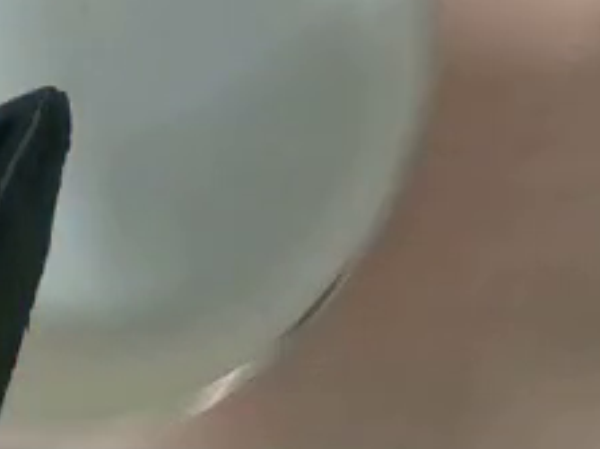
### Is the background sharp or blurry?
Blurry

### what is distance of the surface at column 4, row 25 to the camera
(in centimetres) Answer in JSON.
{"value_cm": 21.1}

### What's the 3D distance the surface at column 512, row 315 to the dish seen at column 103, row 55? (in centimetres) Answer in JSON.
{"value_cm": 10.9}

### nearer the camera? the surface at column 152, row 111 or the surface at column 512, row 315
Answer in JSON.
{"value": "surface at column 512, row 315"}

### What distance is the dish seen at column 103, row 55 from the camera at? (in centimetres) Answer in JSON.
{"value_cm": 20.2}

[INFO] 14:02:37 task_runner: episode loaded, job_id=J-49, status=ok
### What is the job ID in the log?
The job ID is J-49.

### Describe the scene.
A pale, grey-green object with a smooth, rounded edge fills much of the view, with small glints along its lower right rim. A dark, pointed gripper finger comes in from the left. Behind them is a plain brownish-pink surface.

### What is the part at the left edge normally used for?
It looks like a gripper finger, which is used for grasping and holding objects.

